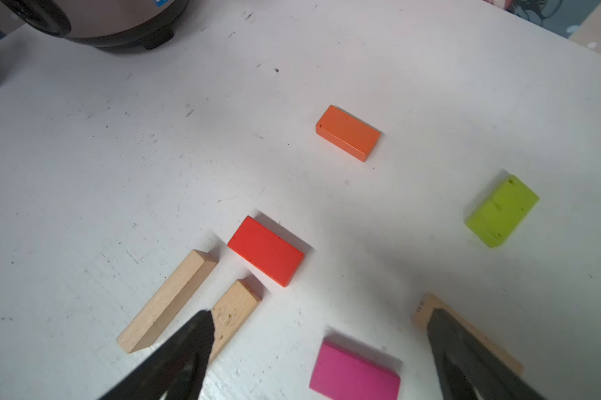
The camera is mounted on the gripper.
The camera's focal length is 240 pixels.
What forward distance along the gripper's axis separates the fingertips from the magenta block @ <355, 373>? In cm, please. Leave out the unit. 3.4
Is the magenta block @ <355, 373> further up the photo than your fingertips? no
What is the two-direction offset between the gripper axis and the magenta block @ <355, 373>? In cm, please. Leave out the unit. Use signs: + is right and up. 2.3, -10.0
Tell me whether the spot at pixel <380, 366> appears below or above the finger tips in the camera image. below
